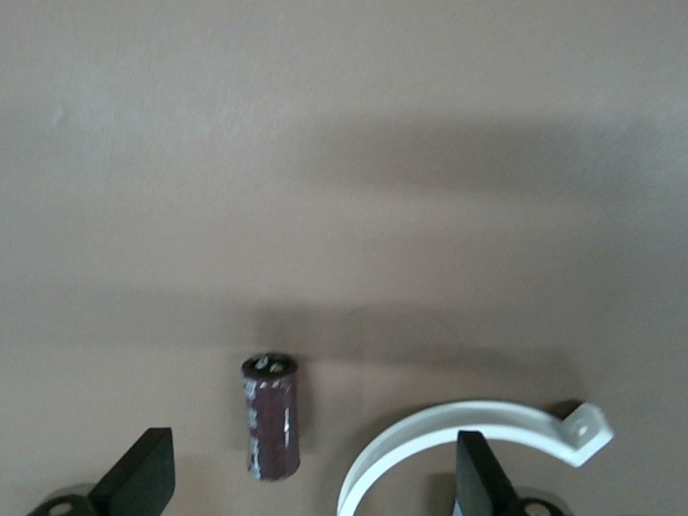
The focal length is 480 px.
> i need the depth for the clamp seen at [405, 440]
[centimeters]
24.9 centimeters
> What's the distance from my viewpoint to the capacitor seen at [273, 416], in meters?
0.240 meters
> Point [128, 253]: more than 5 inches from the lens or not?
Yes
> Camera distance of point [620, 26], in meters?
0.217 meters
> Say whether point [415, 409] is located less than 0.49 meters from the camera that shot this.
Yes
